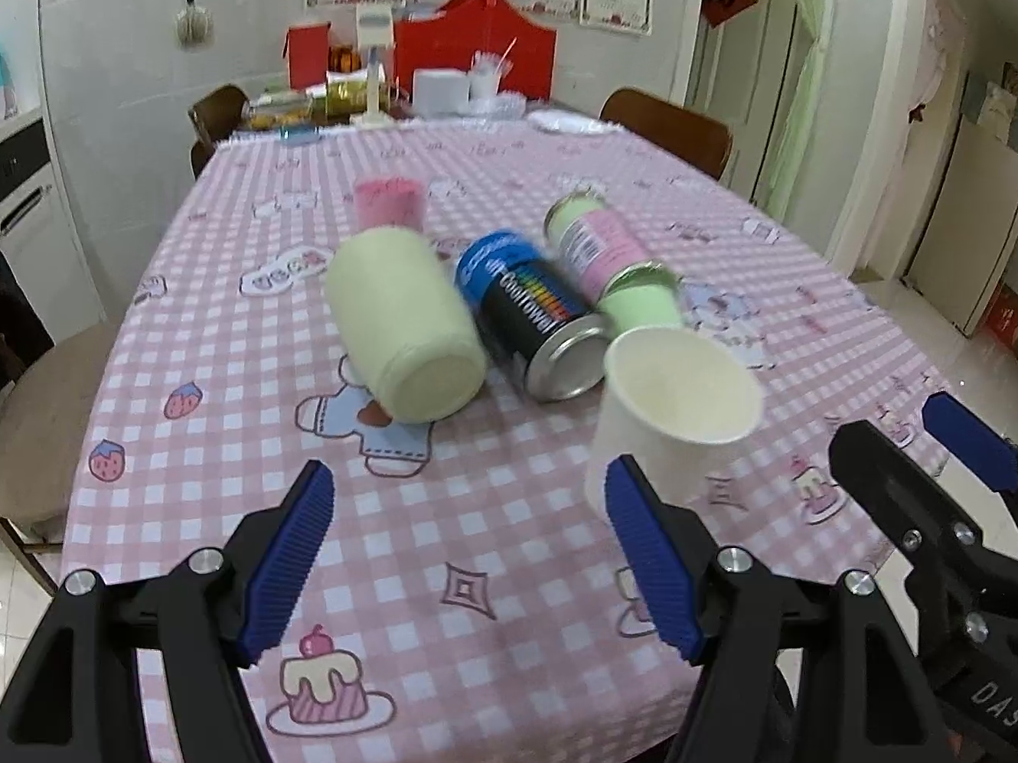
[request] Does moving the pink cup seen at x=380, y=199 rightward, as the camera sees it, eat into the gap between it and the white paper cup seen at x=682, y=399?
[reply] yes
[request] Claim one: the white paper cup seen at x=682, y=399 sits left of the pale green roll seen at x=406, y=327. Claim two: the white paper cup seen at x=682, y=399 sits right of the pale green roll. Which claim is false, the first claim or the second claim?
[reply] the first claim
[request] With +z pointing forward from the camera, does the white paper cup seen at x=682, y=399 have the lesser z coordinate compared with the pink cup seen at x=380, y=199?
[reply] yes
